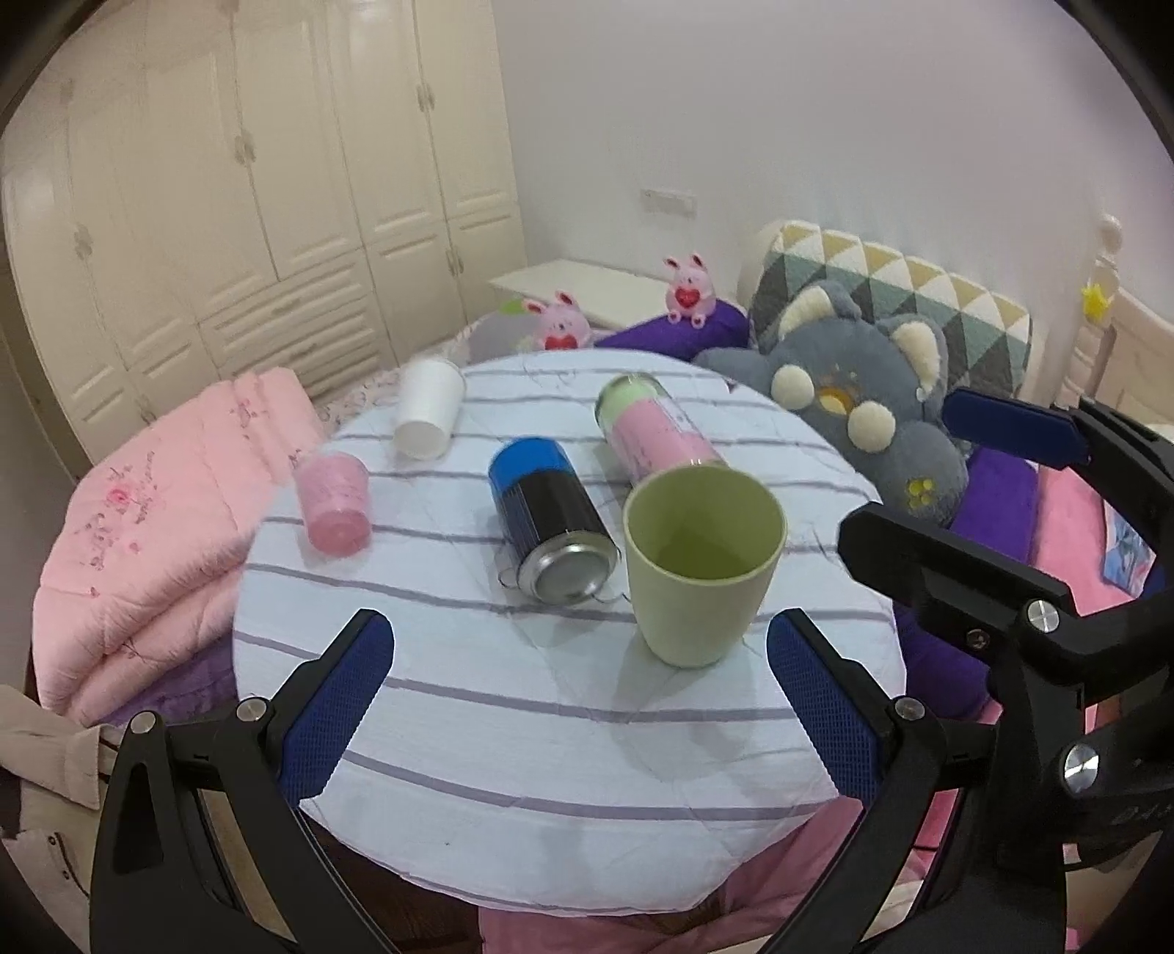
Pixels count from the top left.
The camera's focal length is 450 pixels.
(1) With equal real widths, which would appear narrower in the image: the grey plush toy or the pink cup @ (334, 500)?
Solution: the grey plush toy
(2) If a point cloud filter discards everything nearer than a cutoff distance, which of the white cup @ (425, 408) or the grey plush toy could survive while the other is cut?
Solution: the grey plush toy
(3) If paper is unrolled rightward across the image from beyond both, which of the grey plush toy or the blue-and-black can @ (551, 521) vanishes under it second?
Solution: the grey plush toy
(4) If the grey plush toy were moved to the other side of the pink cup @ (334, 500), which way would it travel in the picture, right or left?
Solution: left
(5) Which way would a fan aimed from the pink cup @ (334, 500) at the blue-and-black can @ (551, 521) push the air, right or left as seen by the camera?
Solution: right
